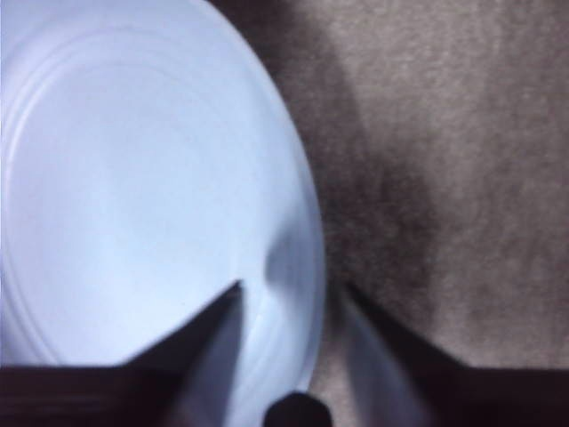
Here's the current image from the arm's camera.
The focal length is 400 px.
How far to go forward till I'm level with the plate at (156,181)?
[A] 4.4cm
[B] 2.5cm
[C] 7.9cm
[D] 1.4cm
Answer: [A]
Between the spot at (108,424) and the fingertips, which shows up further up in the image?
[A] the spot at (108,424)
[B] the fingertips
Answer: [B]
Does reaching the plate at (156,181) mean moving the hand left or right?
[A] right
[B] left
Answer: [B]
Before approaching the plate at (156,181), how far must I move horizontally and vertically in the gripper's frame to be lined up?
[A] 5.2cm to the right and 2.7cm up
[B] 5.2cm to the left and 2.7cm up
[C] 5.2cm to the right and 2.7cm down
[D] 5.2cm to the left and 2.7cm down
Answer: [B]
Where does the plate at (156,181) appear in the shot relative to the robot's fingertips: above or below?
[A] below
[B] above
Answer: [B]
